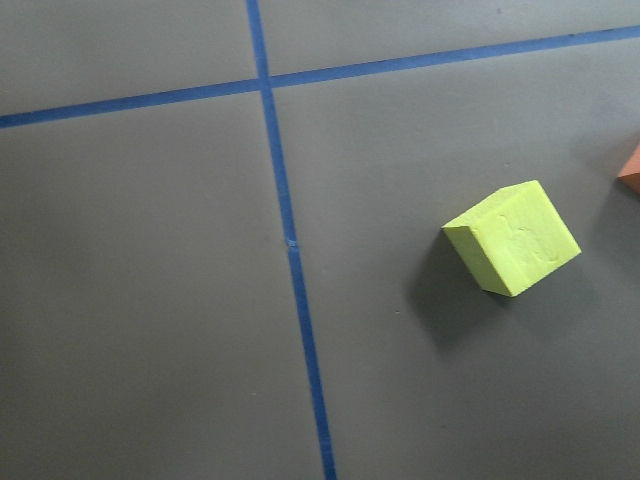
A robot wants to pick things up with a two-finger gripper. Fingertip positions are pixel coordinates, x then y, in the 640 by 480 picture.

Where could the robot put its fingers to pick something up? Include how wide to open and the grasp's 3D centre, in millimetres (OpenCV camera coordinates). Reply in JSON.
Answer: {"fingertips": [[469, 200], [508, 298]], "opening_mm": 81, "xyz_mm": [130, 5, 358]}

